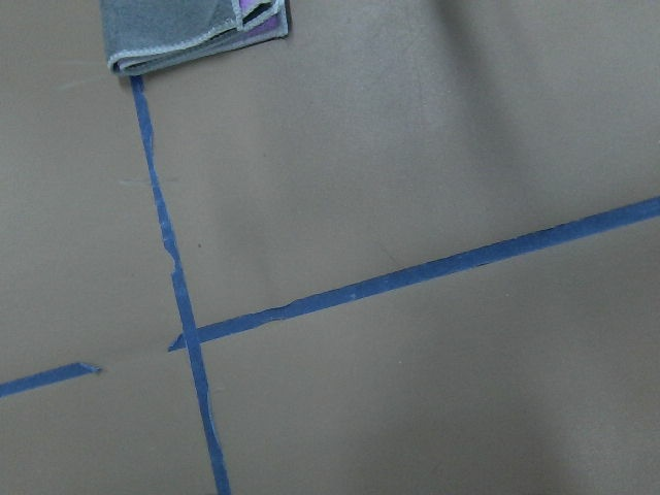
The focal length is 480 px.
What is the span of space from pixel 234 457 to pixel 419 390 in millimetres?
126

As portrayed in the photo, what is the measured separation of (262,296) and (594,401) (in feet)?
0.650

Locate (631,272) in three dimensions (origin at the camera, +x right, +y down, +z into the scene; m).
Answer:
(0.160, 0.014, 0.253)

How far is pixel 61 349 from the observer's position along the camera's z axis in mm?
342

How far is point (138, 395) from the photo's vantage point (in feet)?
1.060

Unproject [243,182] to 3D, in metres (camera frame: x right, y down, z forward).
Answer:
(-0.058, -0.042, 0.314)

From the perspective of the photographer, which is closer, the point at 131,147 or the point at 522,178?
the point at 522,178

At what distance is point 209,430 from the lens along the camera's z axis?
1.012ft

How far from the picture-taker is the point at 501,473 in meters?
0.263

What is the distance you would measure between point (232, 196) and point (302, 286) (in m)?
0.077

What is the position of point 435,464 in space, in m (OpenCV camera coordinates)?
(0.060, 0.125, 0.272)

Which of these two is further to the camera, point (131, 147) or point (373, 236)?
point (131, 147)

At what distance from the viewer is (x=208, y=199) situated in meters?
0.320

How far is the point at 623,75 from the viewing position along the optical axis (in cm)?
26.0

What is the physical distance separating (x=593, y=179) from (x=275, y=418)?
9.12 inches

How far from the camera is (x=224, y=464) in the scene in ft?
0.999

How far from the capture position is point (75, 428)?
0.334 metres

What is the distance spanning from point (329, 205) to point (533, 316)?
0.441 ft

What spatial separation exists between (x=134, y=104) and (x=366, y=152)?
0.569 feet

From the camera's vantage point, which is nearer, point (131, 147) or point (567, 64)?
point (567, 64)

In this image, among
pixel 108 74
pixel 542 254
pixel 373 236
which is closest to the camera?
pixel 542 254

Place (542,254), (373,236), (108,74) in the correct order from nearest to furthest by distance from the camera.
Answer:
(542,254)
(373,236)
(108,74)

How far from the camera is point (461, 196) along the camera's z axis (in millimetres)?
278
